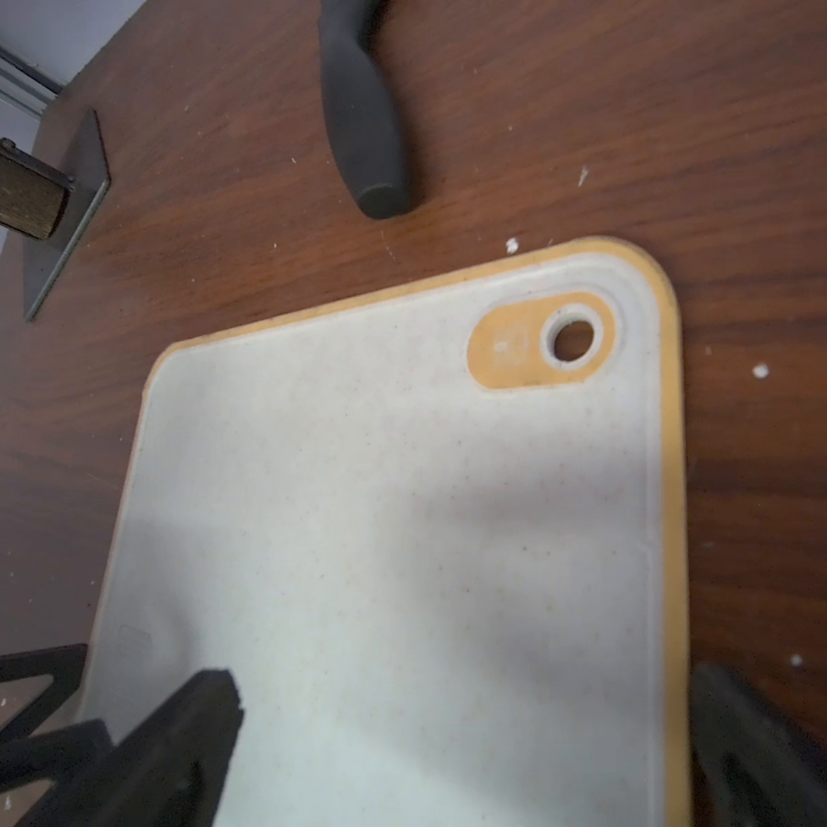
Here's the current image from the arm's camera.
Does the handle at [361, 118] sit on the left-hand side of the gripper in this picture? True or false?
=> True.
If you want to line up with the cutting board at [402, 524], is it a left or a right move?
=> Left.
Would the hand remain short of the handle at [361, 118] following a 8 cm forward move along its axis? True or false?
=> True.
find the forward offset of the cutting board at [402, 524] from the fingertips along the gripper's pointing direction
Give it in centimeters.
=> About 5.1 cm.
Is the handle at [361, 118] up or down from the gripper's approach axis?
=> Up.
